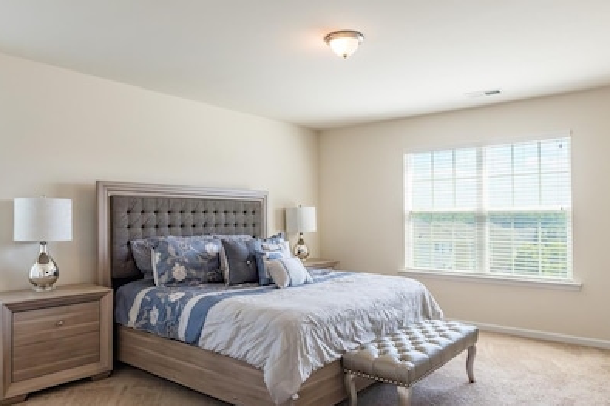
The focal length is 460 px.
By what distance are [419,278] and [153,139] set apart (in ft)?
10.9

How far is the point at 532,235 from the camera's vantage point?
183 inches

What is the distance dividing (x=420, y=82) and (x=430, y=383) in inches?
100

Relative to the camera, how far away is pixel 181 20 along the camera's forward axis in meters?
2.92

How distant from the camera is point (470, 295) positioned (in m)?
4.97

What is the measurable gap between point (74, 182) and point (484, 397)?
3.60 m

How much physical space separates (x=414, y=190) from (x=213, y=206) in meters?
2.38

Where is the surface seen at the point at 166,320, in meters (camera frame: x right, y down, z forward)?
(-1.00, 0.85, 3.24)

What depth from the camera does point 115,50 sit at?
134 inches

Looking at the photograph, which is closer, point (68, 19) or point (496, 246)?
point (68, 19)

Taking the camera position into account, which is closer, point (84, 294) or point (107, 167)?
point (84, 294)

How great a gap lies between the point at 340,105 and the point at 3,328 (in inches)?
142

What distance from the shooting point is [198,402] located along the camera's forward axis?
306 centimetres

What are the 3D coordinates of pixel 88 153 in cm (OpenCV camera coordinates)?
(-186, -41, 396)

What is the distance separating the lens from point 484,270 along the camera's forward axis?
4.92 meters

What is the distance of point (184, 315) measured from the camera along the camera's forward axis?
3122mm

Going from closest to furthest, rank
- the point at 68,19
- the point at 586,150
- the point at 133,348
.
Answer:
the point at 68,19 < the point at 133,348 < the point at 586,150

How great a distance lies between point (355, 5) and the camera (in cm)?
270

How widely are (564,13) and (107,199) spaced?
3605mm

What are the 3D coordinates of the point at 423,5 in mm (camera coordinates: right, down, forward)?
(685, -1129, 2699)

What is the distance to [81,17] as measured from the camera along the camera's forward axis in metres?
2.87

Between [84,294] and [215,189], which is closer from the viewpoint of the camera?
[84,294]

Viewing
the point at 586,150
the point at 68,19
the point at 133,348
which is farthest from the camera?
the point at 586,150
